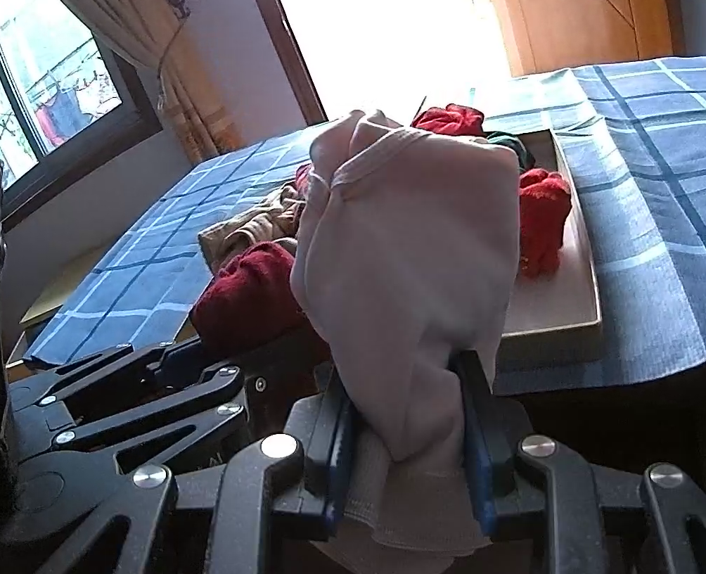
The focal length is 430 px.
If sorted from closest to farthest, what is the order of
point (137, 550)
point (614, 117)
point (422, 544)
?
point (137, 550) < point (422, 544) < point (614, 117)

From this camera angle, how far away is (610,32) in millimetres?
746

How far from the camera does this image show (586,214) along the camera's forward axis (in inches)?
11.60

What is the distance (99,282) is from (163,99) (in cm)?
87.0

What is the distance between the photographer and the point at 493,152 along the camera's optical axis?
10.3cm

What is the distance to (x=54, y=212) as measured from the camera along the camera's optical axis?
4.799 feet

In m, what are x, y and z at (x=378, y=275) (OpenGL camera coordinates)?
(0.006, 0.003, -0.099)

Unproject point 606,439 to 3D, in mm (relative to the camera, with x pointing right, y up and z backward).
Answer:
(139, -90, -203)

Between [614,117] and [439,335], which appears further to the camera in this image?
[614,117]

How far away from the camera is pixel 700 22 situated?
50.4cm

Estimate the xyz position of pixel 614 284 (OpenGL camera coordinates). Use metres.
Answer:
(0.159, -0.001, -0.231)

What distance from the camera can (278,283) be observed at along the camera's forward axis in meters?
0.17

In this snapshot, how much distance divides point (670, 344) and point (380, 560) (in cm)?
18.0

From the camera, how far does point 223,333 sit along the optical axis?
0.17 metres

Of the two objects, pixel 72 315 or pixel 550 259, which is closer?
pixel 550 259

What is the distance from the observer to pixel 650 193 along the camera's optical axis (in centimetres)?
27.5

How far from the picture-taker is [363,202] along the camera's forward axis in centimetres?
10.2

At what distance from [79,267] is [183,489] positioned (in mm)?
1896

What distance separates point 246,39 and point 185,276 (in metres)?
1.03

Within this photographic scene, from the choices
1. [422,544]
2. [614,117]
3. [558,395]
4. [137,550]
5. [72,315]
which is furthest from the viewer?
[72,315]

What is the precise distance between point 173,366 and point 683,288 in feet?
0.88

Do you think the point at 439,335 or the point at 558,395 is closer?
the point at 439,335
